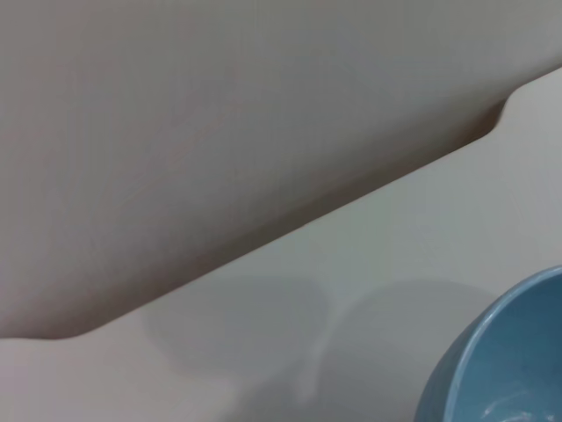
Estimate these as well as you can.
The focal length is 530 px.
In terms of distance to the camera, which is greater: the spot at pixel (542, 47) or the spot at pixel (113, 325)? The spot at pixel (542, 47) sits farther back.
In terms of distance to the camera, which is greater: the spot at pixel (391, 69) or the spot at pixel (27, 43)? The spot at pixel (391, 69) sits farther back.
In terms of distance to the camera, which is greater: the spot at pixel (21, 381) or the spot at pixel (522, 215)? The spot at pixel (522, 215) sits farther back.
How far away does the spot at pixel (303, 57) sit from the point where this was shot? Roughly 27.2 cm.
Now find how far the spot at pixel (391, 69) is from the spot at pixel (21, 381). About 27.3 cm.
